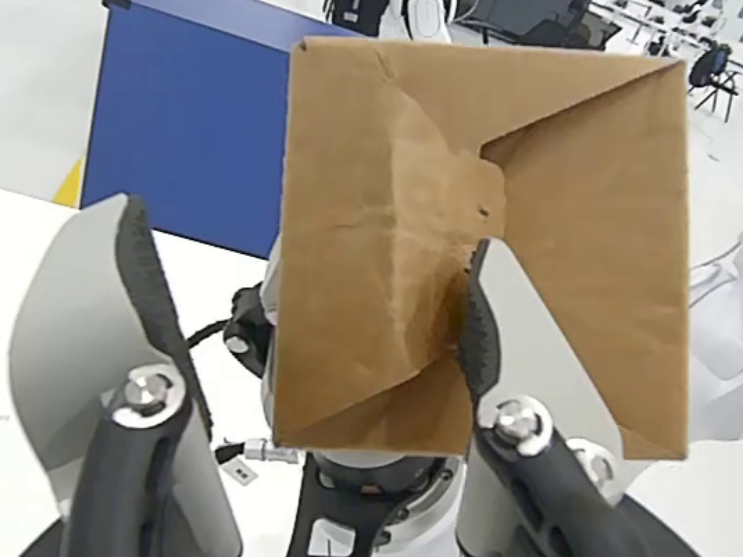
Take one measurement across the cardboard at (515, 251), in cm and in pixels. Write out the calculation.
Actual size ~ 8.1 cm
Opposite edges: (280, 242), (688, 258)
Size in pixels = sqrt((688 - 280)**2 + (258 - 242)**2) = 408 px
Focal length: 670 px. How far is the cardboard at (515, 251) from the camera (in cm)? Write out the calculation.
Depth = focal length * actual size / size in pixels = 670 * 8.1 / 408 = 13.3 cm
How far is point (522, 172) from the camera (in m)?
0.139
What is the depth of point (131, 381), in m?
0.091
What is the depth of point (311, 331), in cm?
12.8
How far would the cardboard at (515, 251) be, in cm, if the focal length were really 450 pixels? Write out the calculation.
Depth = focal length * actual size / size in pixels = 450 * 8.1 / 408 = 8.9 cm
